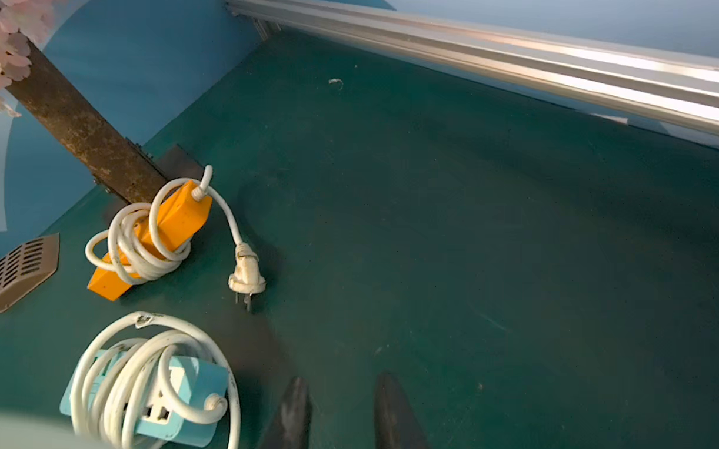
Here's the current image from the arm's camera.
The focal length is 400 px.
depth from camera for the point at [673, 254] 0.286 metres.
depth from camera for the point at [531, 325] 0.293 metres.
depth from camera for the point at [283, 90] 0.606 metres.
